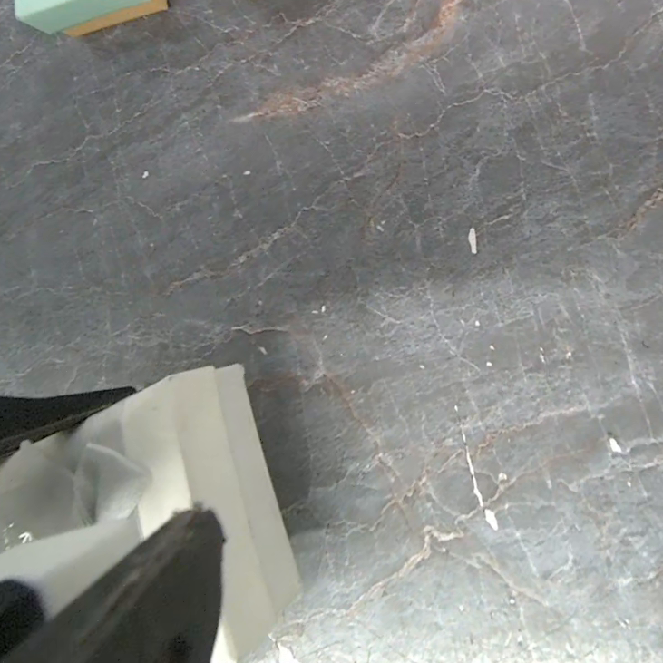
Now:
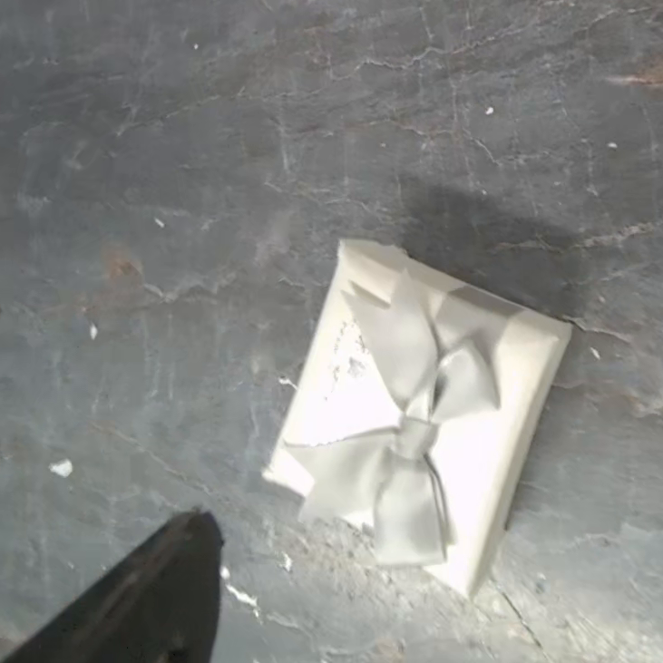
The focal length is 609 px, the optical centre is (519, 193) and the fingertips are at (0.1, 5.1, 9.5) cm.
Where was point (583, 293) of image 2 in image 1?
[245, 302]
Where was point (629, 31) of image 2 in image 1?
[244, 77]
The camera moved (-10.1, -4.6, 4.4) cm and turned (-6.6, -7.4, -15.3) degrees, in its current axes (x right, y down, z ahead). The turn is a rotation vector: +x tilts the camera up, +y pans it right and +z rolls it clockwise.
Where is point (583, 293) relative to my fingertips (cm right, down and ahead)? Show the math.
Same point in image 1: (245, 302)
Lens distortion: small
Without the rotation = (245, 302) rotated by (6.6, 7.4, 15.3) degrees = (327, 166)
Shift in x = 327 - 583 = -256 px
Pixels from centre = 327 - 519 = -192 px
Depth = (focal length * move right - pixels from centre * move ahead) / shift = (609 * (-10.1) - (-192) * 4.4) / (-256) = (-6150.9 - (-844.8)) / (-256) = -5306.1 / (-256) = 20.7 cm
Right of the camera ~ 2.2 cm
Down from the camera ~ 3.2 cm
From the fingertips = (right, down, depth) - fingertips = (2.2, 3.2, 20.7) - (0.1, 5.1, 9.5) = (2.1, -1.9, 11.2) cm
Between the fingers? no
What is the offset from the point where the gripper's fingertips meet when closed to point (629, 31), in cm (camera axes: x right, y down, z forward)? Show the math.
Same point in image 1: (244, 77)
Lens distortion: small
Without the rotation = (244, 77) rotated by (6.6, 7.4, 15.3) degrees = (374, -48)
Shift in x = 374 - 629 = -255 px
Pixels from centre = 374 - 519 = -145 px
Depth = (focal length * move right - pixels from centre * move ahead) / shift = (609 * (-10.1) - (-145) * 4.4) / (-255) = (-6150.9 - (-638)) / (-255) = -5512.9 / (-255) = 21.6 cm
Right of the camera ~ 3.9 cm
Down from the camera ~ -5.3 cm
From the fingertips = (right, down, depth) - fingertips = (3.9, -5.3, 21.6) - (0.1, 5.1, 9.5) = (3.8, -10.4, 12.1) cm
Between the fingers? no
